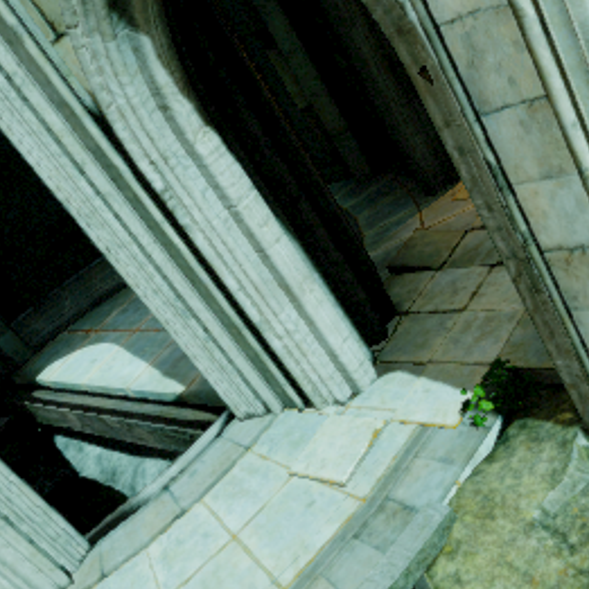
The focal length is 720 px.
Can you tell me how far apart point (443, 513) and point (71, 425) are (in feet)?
30.3

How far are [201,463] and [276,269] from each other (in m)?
2.66

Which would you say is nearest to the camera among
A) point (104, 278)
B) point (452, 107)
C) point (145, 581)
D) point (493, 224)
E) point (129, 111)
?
point (452, 107)

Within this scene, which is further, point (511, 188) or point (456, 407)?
point (456, 407)

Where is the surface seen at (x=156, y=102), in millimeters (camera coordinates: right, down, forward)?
(-1140, -1593, 6265)

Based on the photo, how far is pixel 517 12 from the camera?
11.4 ft

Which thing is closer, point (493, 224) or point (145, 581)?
point (493, 224)

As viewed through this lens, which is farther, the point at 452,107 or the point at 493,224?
the point at 493,224

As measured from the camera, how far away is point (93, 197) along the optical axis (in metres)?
7.14

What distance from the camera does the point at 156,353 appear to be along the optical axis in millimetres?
11825

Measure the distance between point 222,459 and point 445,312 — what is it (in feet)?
9.75

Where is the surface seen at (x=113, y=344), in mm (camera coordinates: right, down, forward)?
(-3254, 946, 13330)

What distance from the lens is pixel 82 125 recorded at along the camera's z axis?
21.7ft

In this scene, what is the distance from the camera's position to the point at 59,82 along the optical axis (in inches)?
250

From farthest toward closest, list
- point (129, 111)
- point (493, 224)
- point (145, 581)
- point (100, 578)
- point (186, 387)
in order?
1. point (186, 387)
2. point (100, 578)
3. point (145, 581)
4. point (129, 111)
5. point (493, 224)

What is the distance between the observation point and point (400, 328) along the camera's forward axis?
815cm

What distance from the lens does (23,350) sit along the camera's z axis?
15.4 metres

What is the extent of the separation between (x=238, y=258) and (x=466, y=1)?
11.8 feet

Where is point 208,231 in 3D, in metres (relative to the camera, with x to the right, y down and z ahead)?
(-0.77, -0.56, 6.77)

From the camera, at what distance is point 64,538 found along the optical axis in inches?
309

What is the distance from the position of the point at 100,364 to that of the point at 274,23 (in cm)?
641

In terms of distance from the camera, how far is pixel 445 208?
10047 mm

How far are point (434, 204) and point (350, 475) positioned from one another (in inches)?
200
